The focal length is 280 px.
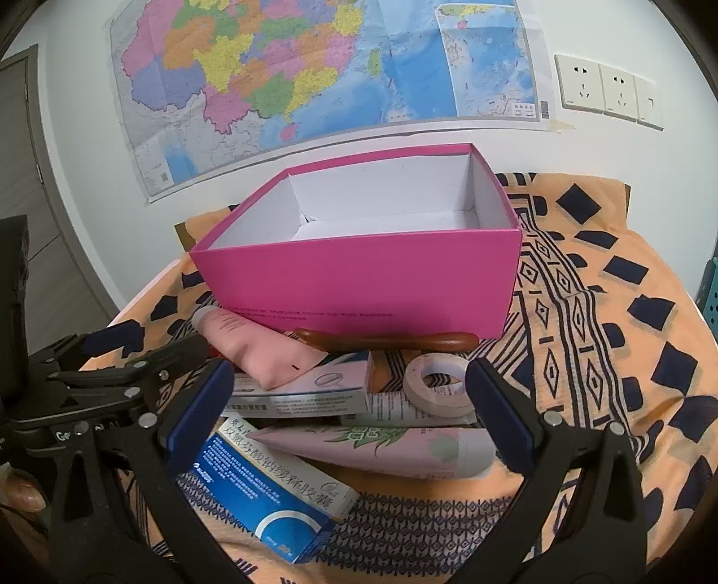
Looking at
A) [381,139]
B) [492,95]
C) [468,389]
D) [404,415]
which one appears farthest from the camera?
[381,139]

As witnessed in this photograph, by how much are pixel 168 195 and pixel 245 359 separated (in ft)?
2.015

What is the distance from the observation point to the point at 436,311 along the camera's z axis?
0.676 feet

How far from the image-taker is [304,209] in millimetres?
458

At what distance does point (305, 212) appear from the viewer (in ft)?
1.511

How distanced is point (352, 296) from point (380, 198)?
0.239 m

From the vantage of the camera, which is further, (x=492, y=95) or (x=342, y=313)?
(x=492, y=95)

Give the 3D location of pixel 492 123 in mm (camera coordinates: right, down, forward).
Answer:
(213, -234, 318)

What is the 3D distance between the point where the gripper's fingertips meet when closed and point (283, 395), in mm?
64

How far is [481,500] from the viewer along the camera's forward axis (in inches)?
4.39

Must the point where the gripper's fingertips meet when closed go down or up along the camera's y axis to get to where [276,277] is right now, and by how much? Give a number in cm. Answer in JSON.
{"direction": "up", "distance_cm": 4.1}

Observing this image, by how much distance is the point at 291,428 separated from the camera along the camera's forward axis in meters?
0.161

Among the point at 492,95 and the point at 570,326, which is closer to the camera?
the point at 570,326

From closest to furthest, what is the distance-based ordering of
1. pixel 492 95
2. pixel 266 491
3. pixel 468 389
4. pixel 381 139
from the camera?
pixel 468 389, pixel 266 491, pixel 492 95, pixel 381 139

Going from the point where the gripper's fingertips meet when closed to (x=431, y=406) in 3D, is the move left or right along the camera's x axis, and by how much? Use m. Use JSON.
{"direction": "right", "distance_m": 0.052}

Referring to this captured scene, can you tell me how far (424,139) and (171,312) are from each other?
1.538 feet

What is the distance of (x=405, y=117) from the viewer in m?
0.356

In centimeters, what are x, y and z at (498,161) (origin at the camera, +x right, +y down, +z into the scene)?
(23.1, -18.6, 34.9)

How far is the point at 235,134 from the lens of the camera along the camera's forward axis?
0.441 metres

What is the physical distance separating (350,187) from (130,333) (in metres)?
0.351

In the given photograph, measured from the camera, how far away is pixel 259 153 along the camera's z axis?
0.455 meters

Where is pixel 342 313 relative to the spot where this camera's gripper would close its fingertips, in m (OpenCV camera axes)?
(-0.006, -0.010, 0.106)

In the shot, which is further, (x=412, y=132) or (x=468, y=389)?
(x=412, y=132)

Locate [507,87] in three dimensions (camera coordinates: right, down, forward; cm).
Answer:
(23.0, -28.1, 27.5)

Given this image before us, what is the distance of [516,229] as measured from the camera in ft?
0.476

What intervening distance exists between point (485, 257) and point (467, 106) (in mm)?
297

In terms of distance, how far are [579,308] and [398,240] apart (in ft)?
0.627
